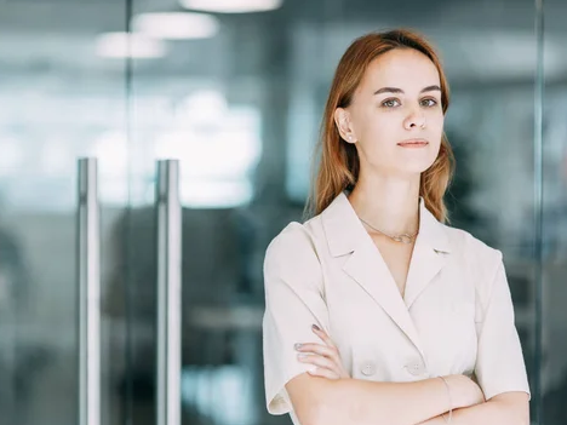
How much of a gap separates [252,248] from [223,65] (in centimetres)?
61

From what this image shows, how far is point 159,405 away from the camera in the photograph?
273 cm

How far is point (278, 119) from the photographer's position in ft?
12.1

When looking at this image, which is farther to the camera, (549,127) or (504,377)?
(549,127)

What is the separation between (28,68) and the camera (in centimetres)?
356

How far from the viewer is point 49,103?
3570 mm

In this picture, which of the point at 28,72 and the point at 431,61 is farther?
the point at 28,72

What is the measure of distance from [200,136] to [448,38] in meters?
0.92

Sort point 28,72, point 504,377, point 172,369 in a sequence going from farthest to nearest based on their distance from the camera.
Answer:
point 28,72 → point 172,369 → point 504,377

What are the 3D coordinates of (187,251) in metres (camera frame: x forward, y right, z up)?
(3.69, -0.32, -0.13)

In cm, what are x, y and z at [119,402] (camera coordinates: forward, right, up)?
(367, -54, -63)

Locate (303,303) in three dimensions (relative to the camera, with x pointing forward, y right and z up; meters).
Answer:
(2.14, 0.04, -0.17)

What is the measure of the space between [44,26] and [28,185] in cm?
51

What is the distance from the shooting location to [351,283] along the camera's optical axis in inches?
85.8

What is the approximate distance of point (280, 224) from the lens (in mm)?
3714

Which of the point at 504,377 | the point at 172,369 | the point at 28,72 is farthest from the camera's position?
the point at 28,72

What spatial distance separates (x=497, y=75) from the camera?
3.85 m

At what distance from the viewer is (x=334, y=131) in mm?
2325

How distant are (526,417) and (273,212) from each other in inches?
64.4

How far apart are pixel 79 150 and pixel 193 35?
1.74ft

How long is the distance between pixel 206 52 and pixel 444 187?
146 cm

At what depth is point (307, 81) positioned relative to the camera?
12.2ft

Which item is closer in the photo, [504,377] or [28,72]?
[504,377]
